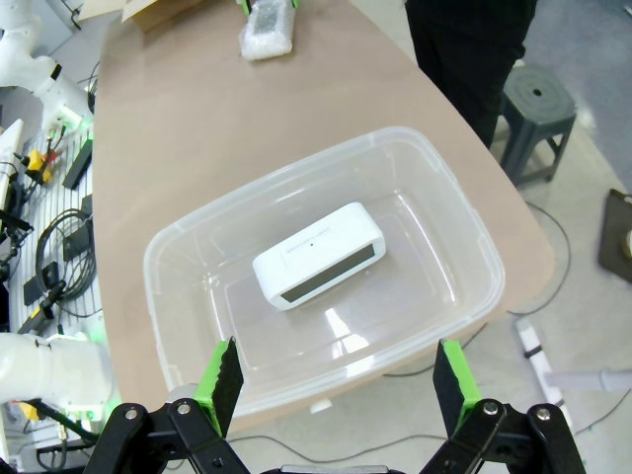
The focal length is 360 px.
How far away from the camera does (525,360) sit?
1.095 meters

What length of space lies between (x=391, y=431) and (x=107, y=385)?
94.5cm

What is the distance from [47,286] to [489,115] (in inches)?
45.86

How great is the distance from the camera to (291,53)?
1.877 ft

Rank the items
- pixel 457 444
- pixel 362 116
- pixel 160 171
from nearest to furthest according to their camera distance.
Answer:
pixel 457 444
pixel 362 116
pixel 160 171

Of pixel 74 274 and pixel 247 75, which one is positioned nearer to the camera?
pixel 247 75

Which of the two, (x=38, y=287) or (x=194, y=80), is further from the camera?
(x=38, y=287)

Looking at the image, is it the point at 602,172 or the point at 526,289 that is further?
the point at 602,172

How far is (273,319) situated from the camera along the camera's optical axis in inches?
16.33

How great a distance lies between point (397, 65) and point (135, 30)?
0.747 metres

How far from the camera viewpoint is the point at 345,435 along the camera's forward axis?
1147mm

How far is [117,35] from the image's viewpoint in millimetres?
801

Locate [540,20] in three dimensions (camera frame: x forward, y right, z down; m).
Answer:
(1.644, 1.429, -1.434)

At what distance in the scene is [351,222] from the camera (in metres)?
0.359

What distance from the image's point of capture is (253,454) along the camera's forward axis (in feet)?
3.877

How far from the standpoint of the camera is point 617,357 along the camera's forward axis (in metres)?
0.993

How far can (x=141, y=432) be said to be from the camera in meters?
0.084

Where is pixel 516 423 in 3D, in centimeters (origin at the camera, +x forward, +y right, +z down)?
(8.4, 5.8, 5.2)

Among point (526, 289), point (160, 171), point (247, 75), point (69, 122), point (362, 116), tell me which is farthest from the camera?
point (69, 122)

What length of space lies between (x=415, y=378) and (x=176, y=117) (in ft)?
3.575

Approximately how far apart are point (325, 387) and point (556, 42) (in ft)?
7.669

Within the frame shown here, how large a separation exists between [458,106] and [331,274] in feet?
2.132

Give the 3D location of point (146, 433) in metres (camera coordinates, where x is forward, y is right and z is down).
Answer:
(0.087, -0.050, 0.055)
